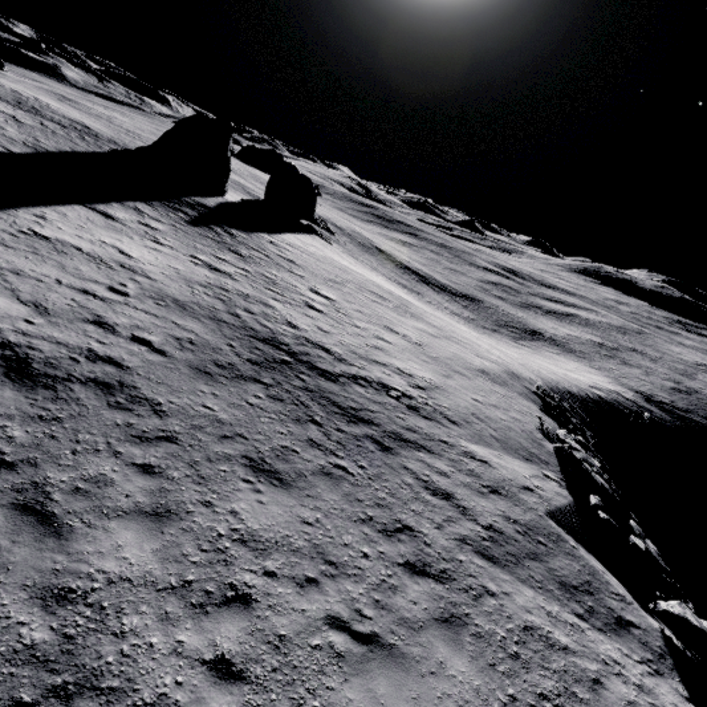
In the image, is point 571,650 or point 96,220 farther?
point 96,220

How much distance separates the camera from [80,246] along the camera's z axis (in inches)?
685

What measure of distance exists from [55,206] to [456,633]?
2329 cm

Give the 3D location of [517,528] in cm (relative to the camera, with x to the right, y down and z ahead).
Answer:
(455, 480, 1155)

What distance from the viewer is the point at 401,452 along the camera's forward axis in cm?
1291

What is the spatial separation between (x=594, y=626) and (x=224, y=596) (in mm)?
8345

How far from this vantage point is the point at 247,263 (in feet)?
78.4

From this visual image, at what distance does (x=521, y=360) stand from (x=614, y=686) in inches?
1444

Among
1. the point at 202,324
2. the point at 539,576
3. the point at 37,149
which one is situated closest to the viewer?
the point at 539,576

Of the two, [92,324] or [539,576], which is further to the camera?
[92,324]

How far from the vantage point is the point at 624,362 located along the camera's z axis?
2898 inches

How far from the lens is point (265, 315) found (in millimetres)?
18193

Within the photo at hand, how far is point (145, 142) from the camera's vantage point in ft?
150

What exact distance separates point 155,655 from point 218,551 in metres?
1.87

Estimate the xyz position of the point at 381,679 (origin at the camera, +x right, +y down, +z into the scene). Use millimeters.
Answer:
(469, 5187, 6920)

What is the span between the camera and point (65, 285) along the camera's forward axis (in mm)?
14231

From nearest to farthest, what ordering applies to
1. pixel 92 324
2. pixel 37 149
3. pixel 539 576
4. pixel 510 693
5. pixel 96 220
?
pixel 510 693, pixel 539 576, pixel 92 324, pixel 96 220, pixel 37 149

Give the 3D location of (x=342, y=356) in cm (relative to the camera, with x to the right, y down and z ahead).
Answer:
(-38, 10, 1756)

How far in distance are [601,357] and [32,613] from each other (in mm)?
81765

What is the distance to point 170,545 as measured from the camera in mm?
7760

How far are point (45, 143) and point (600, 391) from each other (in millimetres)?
56002

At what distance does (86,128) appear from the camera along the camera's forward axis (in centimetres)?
3873

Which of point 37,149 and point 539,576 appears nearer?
point 539,576
